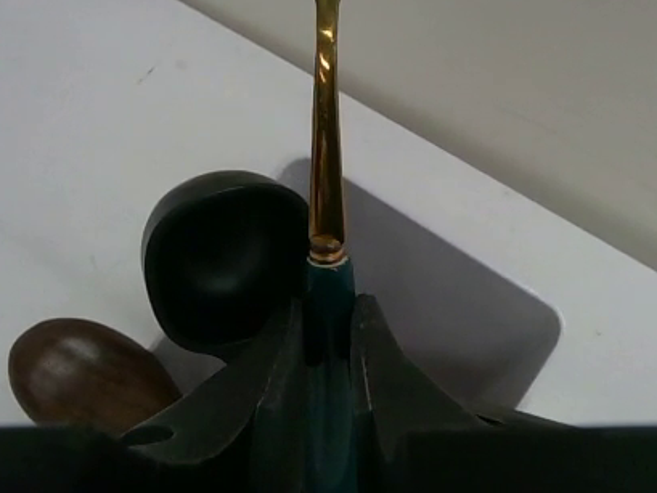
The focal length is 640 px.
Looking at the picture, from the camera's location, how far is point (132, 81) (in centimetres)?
38.2

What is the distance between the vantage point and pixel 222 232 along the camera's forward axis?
0.15 m

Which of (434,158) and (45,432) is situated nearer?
(45,432)

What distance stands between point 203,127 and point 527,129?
183mm

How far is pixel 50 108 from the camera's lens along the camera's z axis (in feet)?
1.20

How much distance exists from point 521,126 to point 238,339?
242mm

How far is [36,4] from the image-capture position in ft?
1.35

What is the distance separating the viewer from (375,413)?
0.08 meters

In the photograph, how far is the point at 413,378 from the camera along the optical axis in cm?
9.6

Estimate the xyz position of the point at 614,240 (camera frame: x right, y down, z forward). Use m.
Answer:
(0.165, -0.004, 0.359)

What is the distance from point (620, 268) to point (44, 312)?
0.965 feet

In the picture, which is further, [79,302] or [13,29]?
[13,29]

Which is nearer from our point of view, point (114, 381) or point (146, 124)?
point (114, 381)

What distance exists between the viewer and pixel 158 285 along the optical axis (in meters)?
0.15

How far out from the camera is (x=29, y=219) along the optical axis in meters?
0.33

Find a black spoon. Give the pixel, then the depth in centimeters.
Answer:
[225,259], 15.0 centimeters

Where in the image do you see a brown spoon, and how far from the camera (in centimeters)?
[87, 373], 17.1 centimeters

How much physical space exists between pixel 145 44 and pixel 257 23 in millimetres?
72

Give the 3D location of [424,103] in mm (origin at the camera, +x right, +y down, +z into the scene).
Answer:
(57, -84, 371)
